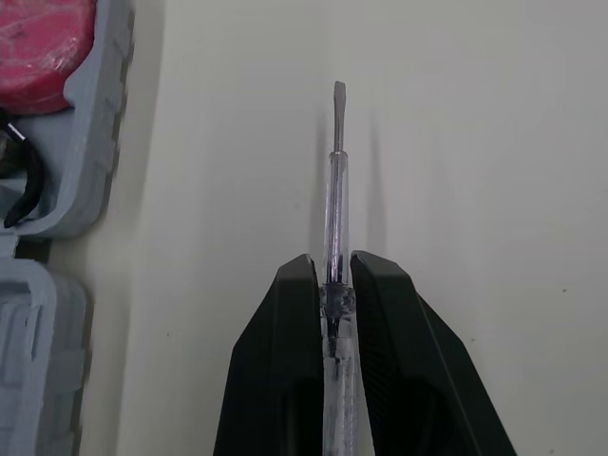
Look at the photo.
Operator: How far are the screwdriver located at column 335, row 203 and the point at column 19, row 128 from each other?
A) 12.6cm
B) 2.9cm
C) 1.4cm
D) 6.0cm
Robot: A) 12.6cm
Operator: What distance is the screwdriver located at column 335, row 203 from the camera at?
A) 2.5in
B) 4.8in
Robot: B) 4.8in
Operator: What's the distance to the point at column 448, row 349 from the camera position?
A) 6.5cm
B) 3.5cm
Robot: A) 6.5cm
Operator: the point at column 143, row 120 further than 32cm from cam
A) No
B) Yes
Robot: A) No
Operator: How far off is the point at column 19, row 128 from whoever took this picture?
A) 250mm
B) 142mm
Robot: B) 142mm
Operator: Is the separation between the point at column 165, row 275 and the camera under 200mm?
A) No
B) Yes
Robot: B) Yes
